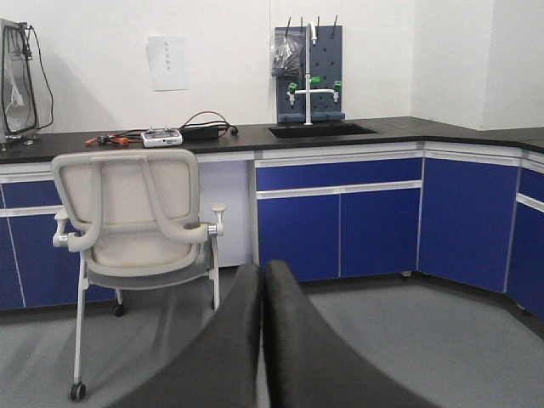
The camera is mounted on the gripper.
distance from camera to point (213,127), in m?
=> 2.013
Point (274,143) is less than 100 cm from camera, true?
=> No.
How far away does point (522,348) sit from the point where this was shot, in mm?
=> 1565
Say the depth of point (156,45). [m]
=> 2.317
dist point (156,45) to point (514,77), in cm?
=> 178.6
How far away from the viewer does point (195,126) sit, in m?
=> 2.059
